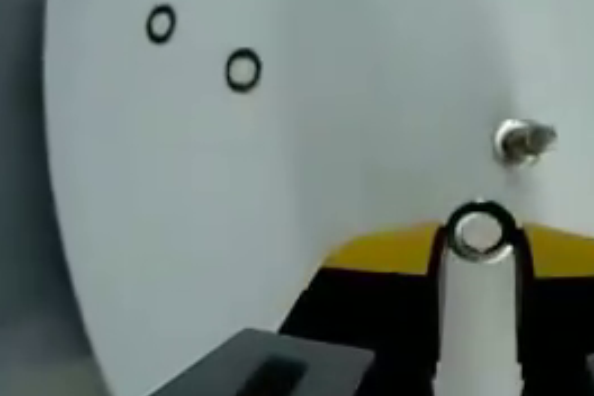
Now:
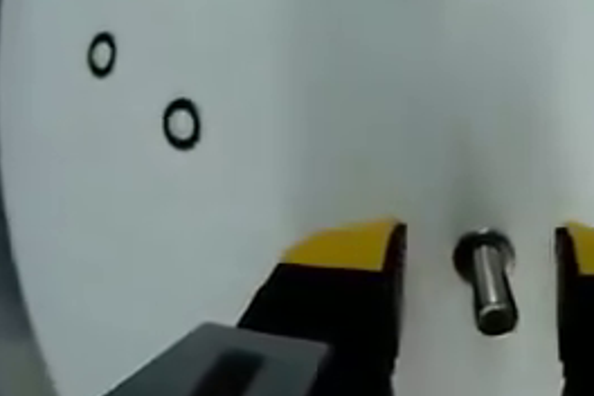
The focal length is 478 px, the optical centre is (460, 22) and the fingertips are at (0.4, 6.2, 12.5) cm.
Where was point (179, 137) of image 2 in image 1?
[240, 82]
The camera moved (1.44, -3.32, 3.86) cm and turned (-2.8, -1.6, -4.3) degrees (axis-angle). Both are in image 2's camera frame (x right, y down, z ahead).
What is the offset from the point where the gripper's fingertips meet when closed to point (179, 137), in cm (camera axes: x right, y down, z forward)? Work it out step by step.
In image 1: (240, 82)
Lens distortion: too large to triangulate
Estimated depth: about 15.2 cm
Right of the camera: about -10.5 cm
Down from the camera: about 4.3 cm
Offset = (right, down, depth) - fingertips = (-10.5, 4.3, 15.2) - (0.4, 6.2, 12.5) = (-10.9, -1.9, 2.7) cm
Between the fingers? no
